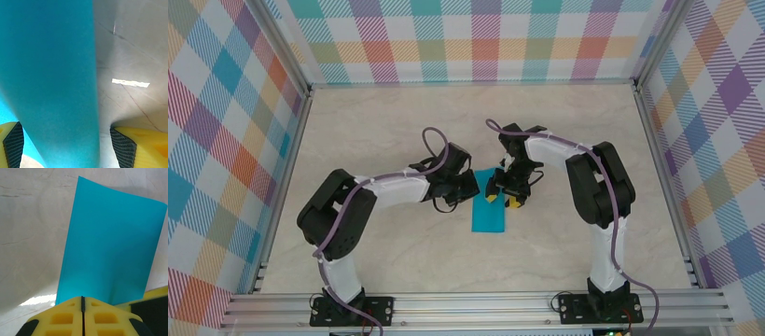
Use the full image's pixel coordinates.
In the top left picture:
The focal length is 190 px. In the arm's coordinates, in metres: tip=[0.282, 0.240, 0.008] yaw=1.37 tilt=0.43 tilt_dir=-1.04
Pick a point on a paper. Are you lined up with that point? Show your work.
Paper: at (21, 31)
Where the gripper would land: (70, 130)
Error right in the image ≈ -0.015 m
Error up in the image ≈ 0.056 m
Image right, in the arm's axes = (cos(yaw), sin(yaw)) = (cos(1.37), sin(1.37)) = (0.199, 0.980)
Image up, in the arm's axes = (-sin(yaw), cos(yaw)) = (-0.980, 0.199)
Move = error right · image right + error up · image up = -0.015 · (0.199, 0.980) + 0.056 · (-0.980, 0.199) = (-0.058, -0.004) m
New position = tip + move = (0.282, 0.240) + (-0.058, -0.004) = (0.224, 0.236) m
Distance to move = √((-0.058)² + (-0.004)²) = 0.058 m
Lined up (within 0.02 m)? 0.058 ≥ 0.02, so no
